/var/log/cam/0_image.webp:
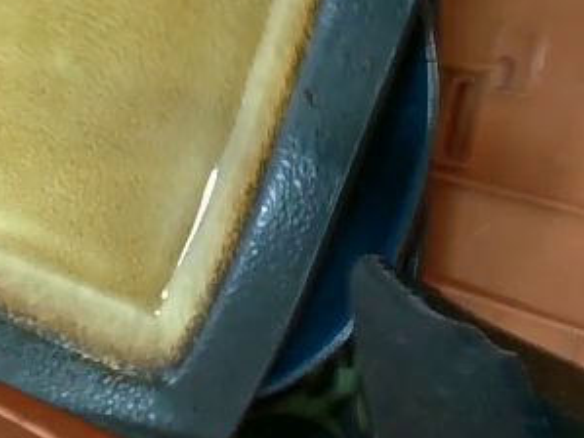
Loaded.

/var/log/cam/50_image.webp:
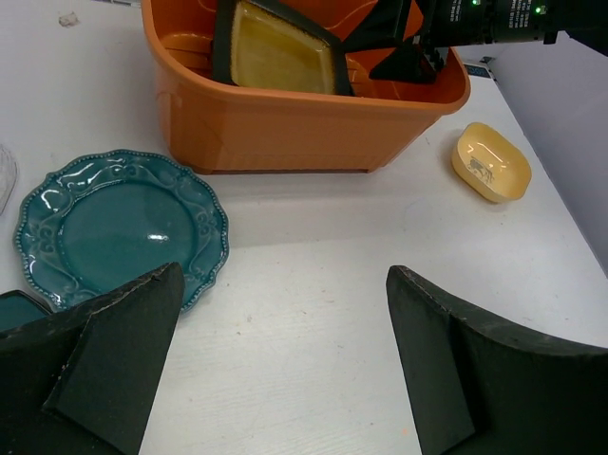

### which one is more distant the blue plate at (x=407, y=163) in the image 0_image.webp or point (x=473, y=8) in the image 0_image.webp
point (x=473, y=8) in the image 0_image.webp

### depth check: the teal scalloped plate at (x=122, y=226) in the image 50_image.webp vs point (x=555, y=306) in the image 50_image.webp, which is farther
point (x=555, y=306) in the image 50_image.webp

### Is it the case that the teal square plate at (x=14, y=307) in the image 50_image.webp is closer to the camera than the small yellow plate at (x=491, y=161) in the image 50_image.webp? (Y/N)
Y

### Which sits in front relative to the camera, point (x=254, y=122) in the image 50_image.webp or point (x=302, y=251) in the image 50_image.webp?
point (x=254, y=122) in the image 50_image.webp

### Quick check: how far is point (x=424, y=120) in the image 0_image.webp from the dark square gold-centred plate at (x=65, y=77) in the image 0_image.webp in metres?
0.100

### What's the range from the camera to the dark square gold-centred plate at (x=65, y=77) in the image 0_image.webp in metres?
0.210

